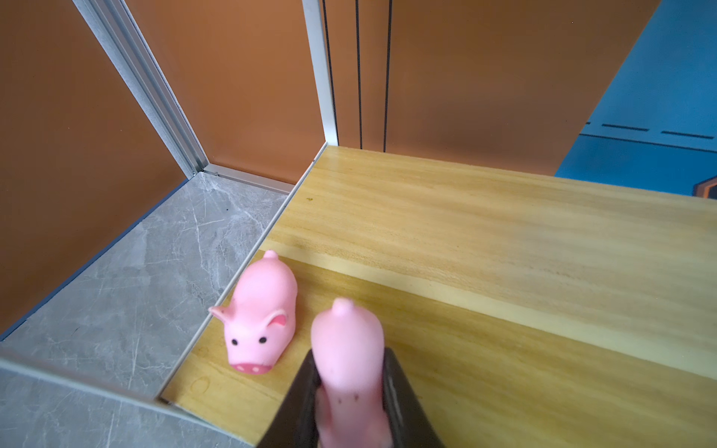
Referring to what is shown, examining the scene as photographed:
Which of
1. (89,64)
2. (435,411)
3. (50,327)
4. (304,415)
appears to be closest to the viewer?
(304,415)

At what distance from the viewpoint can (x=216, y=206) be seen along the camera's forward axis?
0.431 metres

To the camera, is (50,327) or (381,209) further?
(50,327)

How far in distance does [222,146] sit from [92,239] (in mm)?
251

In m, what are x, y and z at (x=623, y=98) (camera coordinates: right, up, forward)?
(0.246, 0.099, 0.225)

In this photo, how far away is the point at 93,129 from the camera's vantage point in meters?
0.386

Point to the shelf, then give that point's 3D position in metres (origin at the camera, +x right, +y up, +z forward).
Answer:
(465, 240), at (0.071, -0.014, 0.155)

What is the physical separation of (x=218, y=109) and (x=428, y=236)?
0.432m

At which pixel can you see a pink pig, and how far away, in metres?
[347,341], 0.078 metres

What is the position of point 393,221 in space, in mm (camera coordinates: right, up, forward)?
(29, -3, 169)

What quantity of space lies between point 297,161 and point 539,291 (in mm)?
387

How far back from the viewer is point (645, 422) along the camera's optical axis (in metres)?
0.095

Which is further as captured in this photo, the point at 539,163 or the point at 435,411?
the point at 539,163

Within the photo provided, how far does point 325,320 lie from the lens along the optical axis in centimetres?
8.3

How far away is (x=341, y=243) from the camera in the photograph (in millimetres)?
160

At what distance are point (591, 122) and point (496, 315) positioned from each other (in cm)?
24.3

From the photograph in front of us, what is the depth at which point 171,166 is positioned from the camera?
51.1 centimetres

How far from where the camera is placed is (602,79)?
0.222 meters

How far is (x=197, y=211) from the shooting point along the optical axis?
42.7 centimetres
